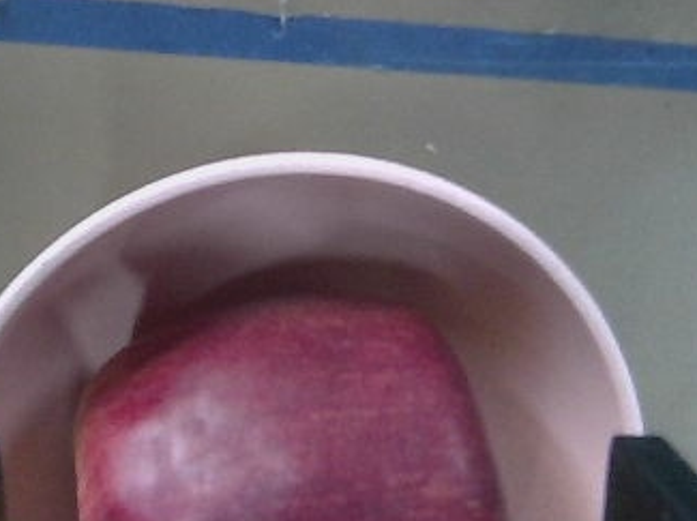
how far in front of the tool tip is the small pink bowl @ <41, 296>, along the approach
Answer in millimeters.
17 millimeters
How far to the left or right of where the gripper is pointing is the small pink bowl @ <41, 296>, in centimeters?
left 4.4 centimeters
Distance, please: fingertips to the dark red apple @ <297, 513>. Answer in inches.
0.3 inches
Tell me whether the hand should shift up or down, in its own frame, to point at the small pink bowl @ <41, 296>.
up
